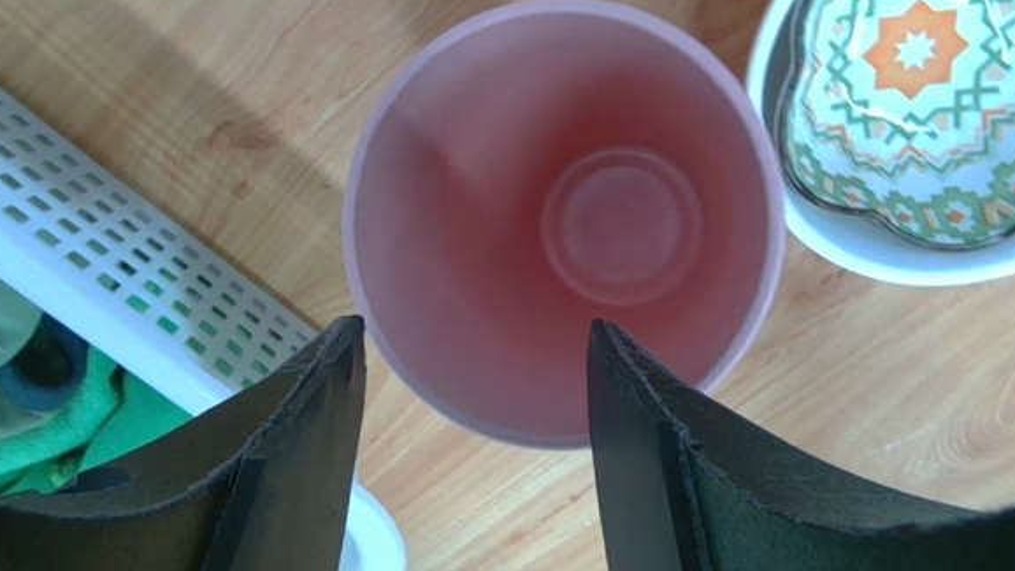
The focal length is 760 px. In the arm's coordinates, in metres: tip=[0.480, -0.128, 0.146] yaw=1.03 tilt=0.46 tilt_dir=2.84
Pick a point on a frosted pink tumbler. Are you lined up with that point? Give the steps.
Frosted pink tumbler: pixel (564, 192)
Going straight down, the gripper lands at: (506, 209)
Offset right in the picture ≈ 0.016 m
Offset up in the picture ≈ -0.003 m
Picture right, in the arm's axes = (cos(yaw), sin(yaw)) = (cos(1.03), sin(1.03)) = (0.515, 0.857)
Picture up, in the arm's axes = (-sin(yaw), cos(yaw)) = (-0.857, 0.515)
Move = offset right × picture right + offset up × picture up = 0.016 × (0.515, 0.857) + (-0.003) × (-0.857, 0.515) = (0.011, 0.012) m
Target = tip + move = (0.480, -0.128) + (0.011, 0.012) = (0.491, -0.116) m
Distance to move = √(0.011² + 0.012²) = 0.016 m
Lined up (within 0.02 m)? 0.016 < 0.02, so yes
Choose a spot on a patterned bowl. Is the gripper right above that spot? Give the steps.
Patterned bowl: pixel (980, 78)
Going straight down, the gripper lands at: (506, 209)
Offset right in the picture ≈ 0.140 m
Offset up in the picture ≈ 0.031 m
Picture right, in the arm's axes = (cos(yaw), sin(yaw)) = (cos(1.03), sin(1.03)) = (0.515, 0.857)
Picture up, in the arm's axes = (-sin(yaw), cos(yaw)) = (-0.857, 0.515)
Move = offset right × picture right + offset up × picture up = 0.140 × (0.515, 0.857) + 0.031 × (-0.857, 0.515) = (0.046, 0.136) m
Target = tip + move = (0.480, -0.128) + (0.046, 0.136) = (0.526, 0.008) m
Distance to move = √(0.046² + 0.136²) = 0.144 m
Lined up (within 0.02 m)? 0.144 ≥ 0.02, so no
